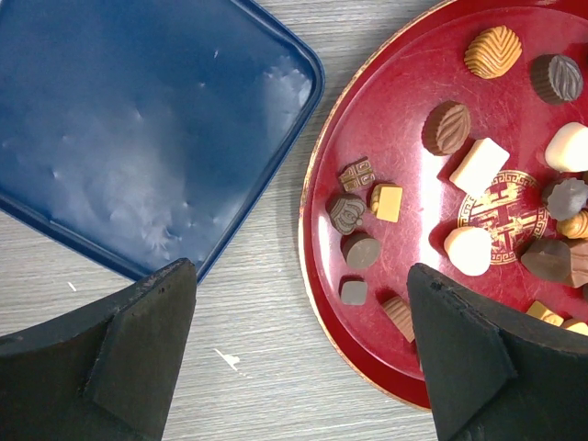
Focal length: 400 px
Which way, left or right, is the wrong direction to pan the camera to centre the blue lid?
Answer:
right
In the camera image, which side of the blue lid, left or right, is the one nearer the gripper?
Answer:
right
